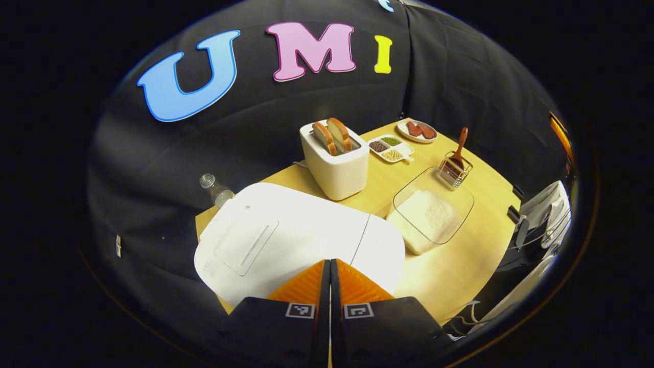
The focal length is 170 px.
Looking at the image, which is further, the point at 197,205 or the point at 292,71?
the point at 197,205

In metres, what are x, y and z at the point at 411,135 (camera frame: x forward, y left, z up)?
(0.657, -0.398, 0.272)

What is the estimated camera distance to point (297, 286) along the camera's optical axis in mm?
92

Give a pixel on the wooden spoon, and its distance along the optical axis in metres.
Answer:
[461, 143], 0.377 metres

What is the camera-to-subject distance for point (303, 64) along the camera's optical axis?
0.408 m

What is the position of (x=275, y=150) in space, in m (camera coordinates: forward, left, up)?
(0.593, 0.198, 0.159)

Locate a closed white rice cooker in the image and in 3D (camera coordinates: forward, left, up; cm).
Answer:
(286, 240), at (17.2, 4.5, -6.9)

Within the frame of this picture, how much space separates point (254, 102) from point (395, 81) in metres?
0.765

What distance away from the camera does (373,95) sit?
26.38 inches

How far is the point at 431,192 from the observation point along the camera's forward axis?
43.1 centimetres

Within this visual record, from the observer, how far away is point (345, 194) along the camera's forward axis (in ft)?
1.434

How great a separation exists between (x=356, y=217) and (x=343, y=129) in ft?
0.849

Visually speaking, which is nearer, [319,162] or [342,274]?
[342,274]

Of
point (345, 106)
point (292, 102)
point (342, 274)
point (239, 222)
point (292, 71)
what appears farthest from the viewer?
point (345, 106)

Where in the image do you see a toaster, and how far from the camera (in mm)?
[337, 163], 352 mm

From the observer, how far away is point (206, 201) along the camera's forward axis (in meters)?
0.522

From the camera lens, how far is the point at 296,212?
0.200m

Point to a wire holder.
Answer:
(454, 171)

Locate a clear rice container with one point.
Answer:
(435, 212)

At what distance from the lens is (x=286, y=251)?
0.162 metres

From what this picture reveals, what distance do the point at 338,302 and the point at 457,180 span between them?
1.758ft

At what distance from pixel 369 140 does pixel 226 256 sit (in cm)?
64.1
